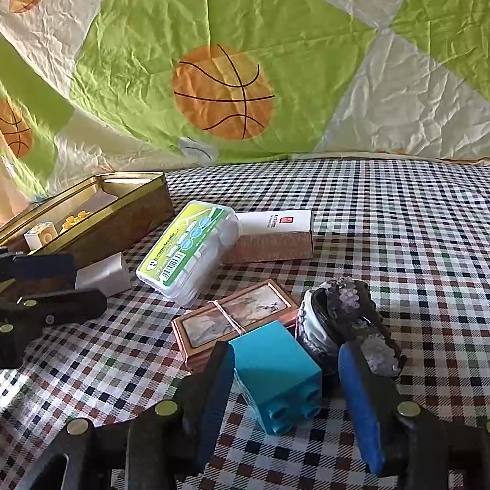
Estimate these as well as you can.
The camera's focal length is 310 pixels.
Operator: I'm curious how wide the teal plastic building block is. Tell me briefly.
Robot: Close to 3.3 centimeters.
Operator: What's nearer the camera in this picture, the teal plastic building block or the checkered tablecloth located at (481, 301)? Tell me briefly.
Robot: The teal plastic building block is closer.
